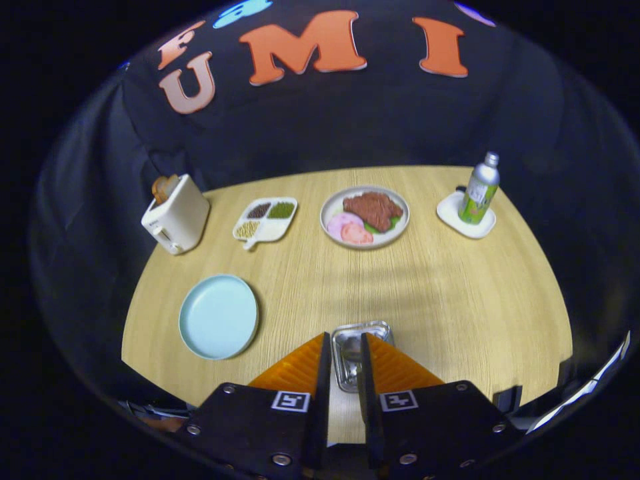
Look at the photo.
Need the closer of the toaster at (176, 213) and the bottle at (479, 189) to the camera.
bottle
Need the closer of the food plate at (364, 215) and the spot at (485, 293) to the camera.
spot at (485, 293)
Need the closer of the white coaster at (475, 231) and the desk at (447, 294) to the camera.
desk
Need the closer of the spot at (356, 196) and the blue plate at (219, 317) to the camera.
blue plate at (219, 317)
